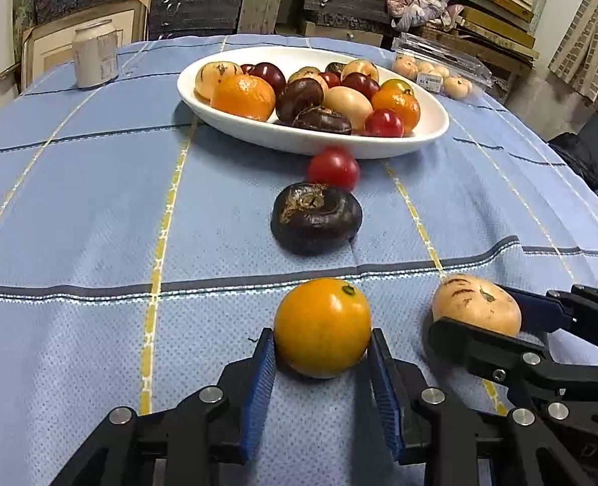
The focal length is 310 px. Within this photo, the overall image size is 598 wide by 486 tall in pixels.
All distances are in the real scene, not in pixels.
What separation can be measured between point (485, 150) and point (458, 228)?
0.586 ft

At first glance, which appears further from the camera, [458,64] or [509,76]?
[509,76]

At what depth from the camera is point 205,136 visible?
0.232m

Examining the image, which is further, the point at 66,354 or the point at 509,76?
the point at 509,76

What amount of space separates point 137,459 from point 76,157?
24.2 cm

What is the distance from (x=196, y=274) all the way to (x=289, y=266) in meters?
0.047

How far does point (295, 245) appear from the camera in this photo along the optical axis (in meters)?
0.168

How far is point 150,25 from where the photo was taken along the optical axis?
96.5cm

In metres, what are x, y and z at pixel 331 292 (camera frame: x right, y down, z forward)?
(0.011, 0.017, 0.108)

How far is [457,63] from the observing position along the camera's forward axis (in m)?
0.407

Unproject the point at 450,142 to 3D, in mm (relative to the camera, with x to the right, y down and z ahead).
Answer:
(160, -110, 291)

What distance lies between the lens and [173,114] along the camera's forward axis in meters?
0.256

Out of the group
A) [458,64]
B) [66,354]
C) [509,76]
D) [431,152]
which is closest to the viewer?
[66,354]

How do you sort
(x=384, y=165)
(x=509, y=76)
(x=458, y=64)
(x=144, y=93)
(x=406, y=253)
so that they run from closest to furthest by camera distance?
(x=406, y=253), (x=384, y=165), (x=144, y=93), (x=458, y=64), (x=509, y=76)

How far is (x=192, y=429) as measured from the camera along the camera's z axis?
62 mm

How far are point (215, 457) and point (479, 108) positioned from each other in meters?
0.559

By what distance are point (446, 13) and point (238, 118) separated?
56.47 inches

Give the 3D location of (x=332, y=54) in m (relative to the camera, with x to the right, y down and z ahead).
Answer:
(0.038, -0.245, 0.347)

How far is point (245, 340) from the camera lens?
12.8 centimetres

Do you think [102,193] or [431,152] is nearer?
[102,193]

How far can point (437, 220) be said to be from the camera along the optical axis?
0.656 ft

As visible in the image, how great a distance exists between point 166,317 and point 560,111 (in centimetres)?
181.2

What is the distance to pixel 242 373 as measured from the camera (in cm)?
8.8
